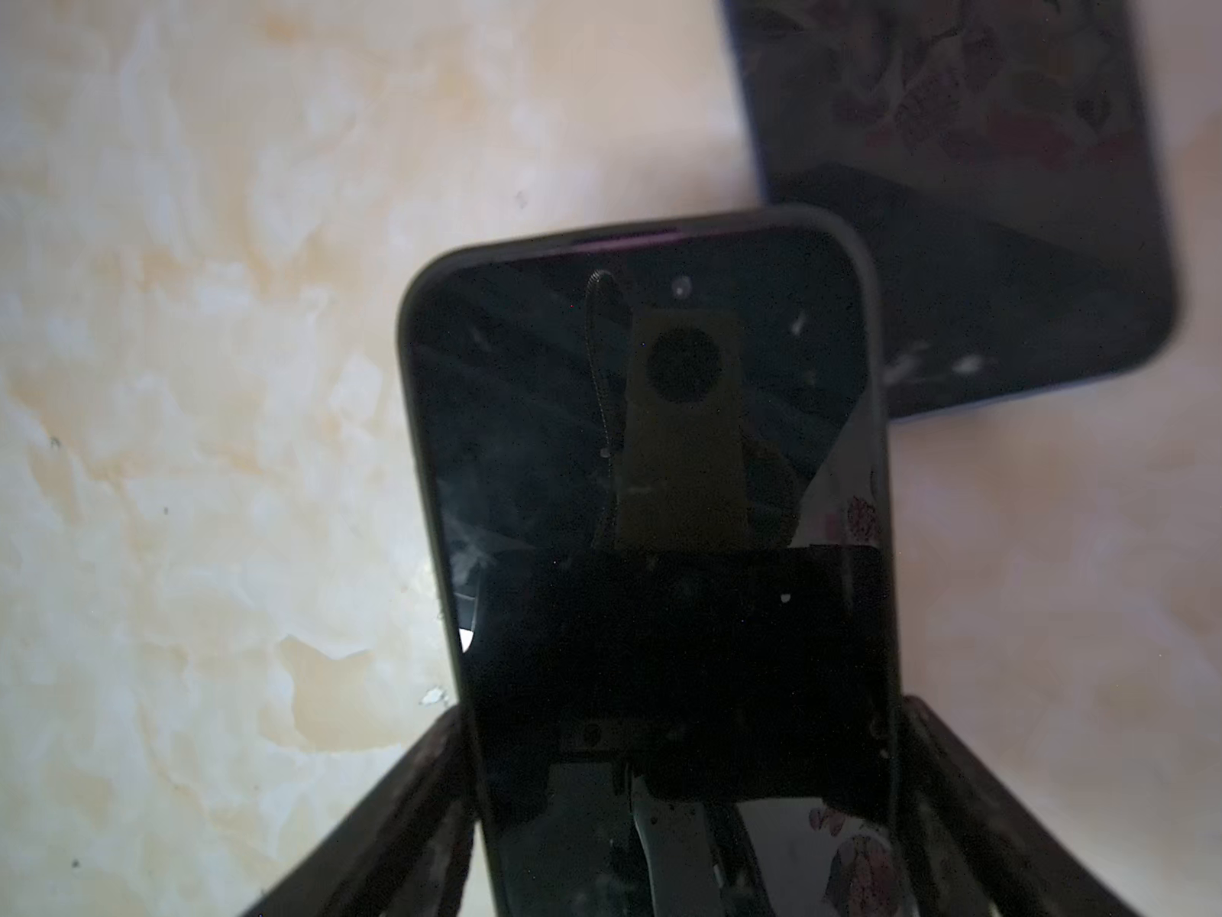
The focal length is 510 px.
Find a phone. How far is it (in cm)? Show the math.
Pixel: (592, 341)
Endpoints: (440, 585), (890, 558)
Apparent span = √((890 - 440)² + (585 - 558)²) = 451 px
Actual span ≈ 6.9 cm
Depth = focal length · actual span / apparent span = 510 · 6.9 / 451 = 7.8 cm
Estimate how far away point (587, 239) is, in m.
0.075
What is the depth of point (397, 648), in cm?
13.7
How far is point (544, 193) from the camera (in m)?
0.125
